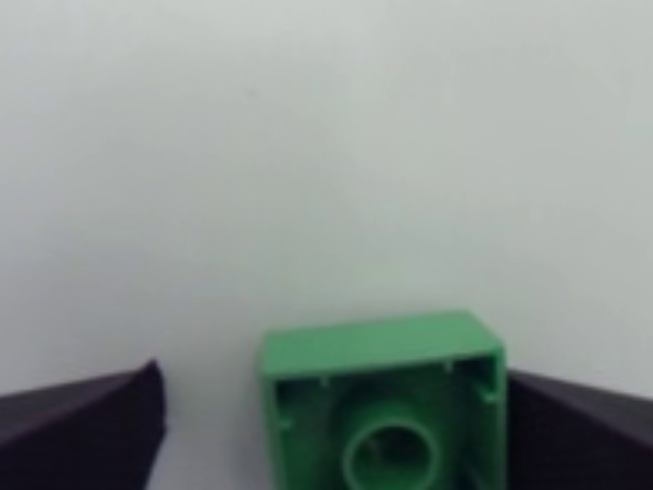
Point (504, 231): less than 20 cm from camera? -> Yes.
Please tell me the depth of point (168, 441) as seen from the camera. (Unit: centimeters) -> Roughly 11.9 cm.
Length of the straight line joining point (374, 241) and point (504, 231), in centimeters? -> Roughly 2.1 cm.
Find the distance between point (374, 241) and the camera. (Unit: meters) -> Roughly 0.116 m.
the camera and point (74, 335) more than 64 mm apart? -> Yes.
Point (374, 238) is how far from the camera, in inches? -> Roughly 4.5 in.
